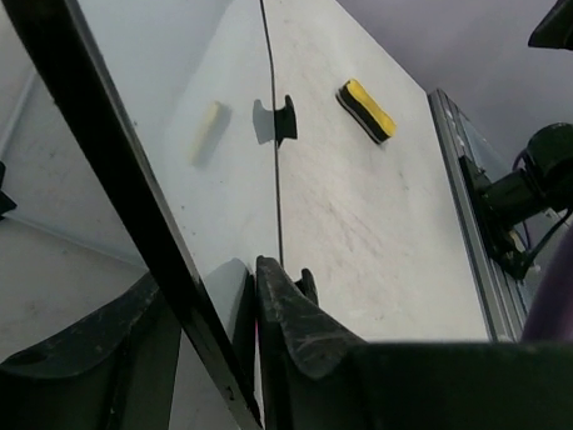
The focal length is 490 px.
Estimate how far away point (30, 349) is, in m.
0.081
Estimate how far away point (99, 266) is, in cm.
20.9
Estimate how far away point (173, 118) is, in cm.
8.5
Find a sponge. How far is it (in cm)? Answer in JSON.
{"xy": [352, 94], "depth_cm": 49.9}
